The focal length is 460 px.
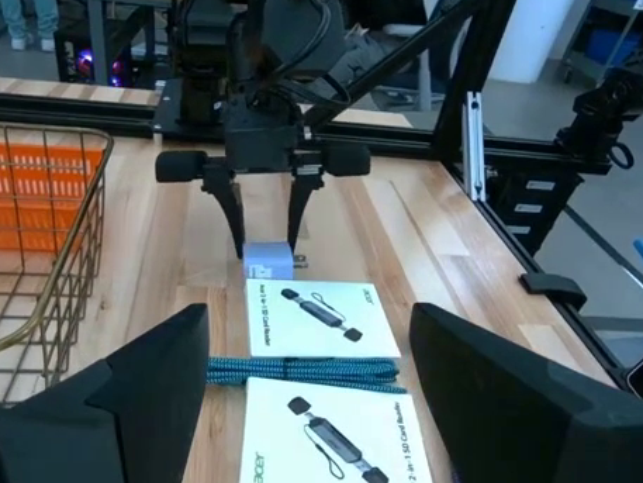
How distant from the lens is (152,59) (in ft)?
9.063

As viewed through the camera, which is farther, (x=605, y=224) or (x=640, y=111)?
(x=605, y=224)

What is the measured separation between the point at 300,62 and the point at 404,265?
24.3 cm

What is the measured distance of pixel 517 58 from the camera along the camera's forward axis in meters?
4.085

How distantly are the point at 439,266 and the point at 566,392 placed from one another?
43.0 centimetres

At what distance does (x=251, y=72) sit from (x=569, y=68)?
5.261 m

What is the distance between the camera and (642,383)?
14.76 inches

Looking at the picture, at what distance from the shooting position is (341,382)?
13.09 inches

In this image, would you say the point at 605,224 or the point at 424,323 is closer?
the point at 424,323

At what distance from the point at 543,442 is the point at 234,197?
365 millimetres

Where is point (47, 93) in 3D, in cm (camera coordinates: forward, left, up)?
(65.6, 42.0, 22.7)

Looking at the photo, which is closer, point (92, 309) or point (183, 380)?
point (183, 380)

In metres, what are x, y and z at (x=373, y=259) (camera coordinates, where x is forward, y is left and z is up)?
(0.477, -0.052, -0.019)

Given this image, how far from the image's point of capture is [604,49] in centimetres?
434.9

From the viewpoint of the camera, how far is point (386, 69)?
0.610m

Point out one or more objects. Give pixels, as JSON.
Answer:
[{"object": "teal cord", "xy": [304, 368]}]

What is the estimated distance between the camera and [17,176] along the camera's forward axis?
43.4 centimetres

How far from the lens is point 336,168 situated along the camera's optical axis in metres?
0.397
